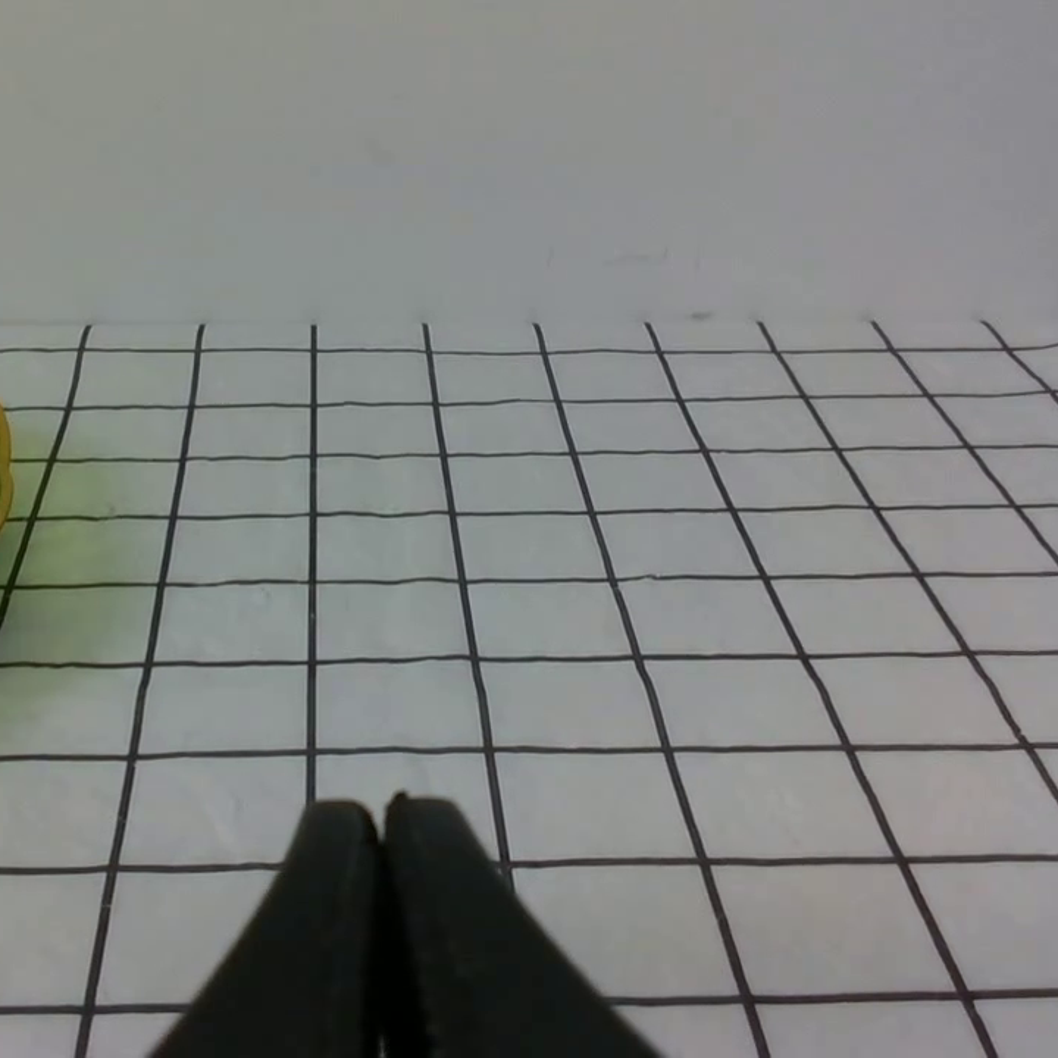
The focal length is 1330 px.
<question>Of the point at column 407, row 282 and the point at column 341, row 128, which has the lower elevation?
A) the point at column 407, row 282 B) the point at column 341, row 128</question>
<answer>A) the point at column 407, row 282</answer>
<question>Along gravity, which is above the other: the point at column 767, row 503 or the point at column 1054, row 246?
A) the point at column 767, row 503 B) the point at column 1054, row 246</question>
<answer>B) the point at column 1054, row 246</answer>
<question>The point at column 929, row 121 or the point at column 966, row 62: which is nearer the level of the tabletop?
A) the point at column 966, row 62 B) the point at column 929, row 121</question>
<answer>B) the point at column 929, row 121</answer>
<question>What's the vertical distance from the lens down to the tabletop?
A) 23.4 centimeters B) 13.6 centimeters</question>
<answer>A) 23.4 centimeters</answer>
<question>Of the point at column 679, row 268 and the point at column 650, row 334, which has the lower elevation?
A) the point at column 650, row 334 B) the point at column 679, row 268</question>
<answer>A) the point at column 650, row 334</answer>
